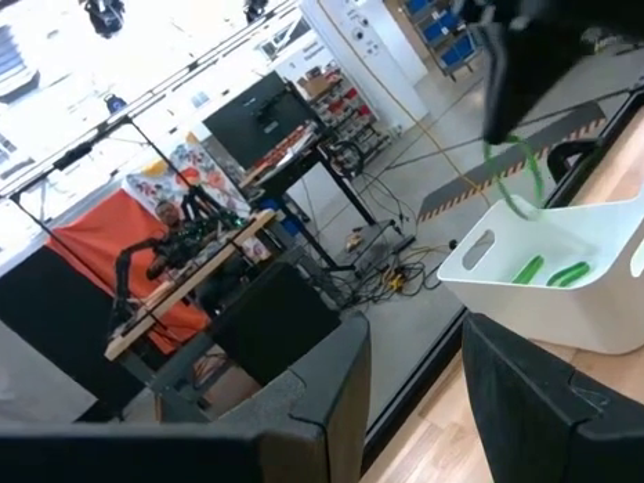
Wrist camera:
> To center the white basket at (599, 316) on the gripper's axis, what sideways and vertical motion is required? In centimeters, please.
right by 15.2 / down by 10.0
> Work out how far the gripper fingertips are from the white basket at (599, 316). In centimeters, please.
26.7
